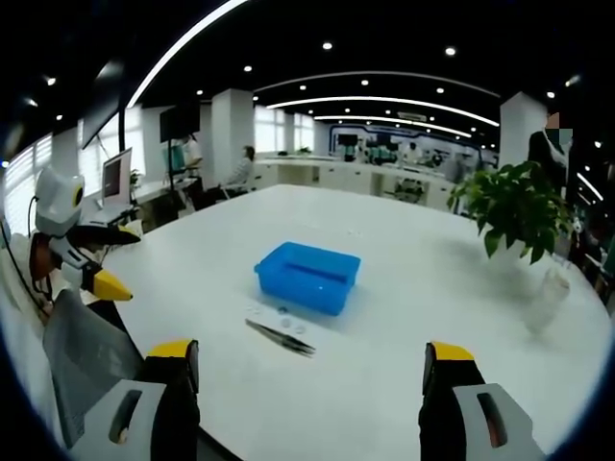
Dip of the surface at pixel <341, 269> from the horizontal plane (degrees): 80°
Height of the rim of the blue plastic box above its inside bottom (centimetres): 4.8 cm
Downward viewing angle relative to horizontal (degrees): 24°
